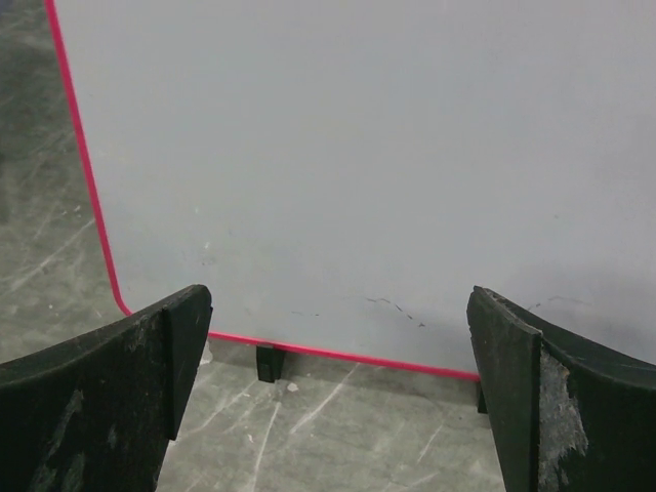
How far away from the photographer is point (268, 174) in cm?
27.1

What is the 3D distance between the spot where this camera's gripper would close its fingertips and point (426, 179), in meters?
0.125

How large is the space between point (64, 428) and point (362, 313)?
0.757 ft

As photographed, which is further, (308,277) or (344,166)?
(308,277)

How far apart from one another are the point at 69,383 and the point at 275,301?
0.231 meters

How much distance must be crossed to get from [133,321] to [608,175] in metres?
0.231

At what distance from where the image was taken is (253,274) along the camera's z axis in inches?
12.09

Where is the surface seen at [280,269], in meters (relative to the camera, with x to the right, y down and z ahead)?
(-0.031, 0.015, 0.300)

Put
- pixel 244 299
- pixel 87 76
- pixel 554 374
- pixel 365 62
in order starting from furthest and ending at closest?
pixel 244 299, pixel 87 76, pixel 365 62, pixel 554 374

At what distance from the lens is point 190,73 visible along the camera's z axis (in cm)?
25.6

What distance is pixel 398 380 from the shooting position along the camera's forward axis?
1.104 feet

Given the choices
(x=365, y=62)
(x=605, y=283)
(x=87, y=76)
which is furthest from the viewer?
(x=87, y=76)

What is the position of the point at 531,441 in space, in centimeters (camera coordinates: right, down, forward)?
(4.4, 4.2, 9.3)

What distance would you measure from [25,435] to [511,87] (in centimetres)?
22.8

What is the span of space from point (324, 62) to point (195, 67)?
0.248 feet

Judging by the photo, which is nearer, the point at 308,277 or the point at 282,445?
the point at 308,277

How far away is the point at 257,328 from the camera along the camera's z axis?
329 mm

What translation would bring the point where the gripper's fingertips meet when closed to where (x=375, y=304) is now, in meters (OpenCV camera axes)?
(0.028, 0.021, 0.146)

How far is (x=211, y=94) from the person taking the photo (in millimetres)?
259

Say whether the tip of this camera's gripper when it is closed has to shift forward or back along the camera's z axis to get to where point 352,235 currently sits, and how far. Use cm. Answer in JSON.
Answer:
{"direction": "forward", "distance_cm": 12.6}

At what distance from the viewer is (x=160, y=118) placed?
0.897 ft

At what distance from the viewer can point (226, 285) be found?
0.318 metres

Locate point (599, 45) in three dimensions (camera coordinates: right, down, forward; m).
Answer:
(0.127, -0.094, 0.199)

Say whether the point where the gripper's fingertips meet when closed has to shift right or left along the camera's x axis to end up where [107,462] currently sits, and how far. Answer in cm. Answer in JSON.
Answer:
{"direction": "left", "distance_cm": 4.9}

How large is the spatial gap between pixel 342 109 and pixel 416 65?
4.5 cm

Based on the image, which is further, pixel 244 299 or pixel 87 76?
pixel 244 299

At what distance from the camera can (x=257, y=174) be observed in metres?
0.273
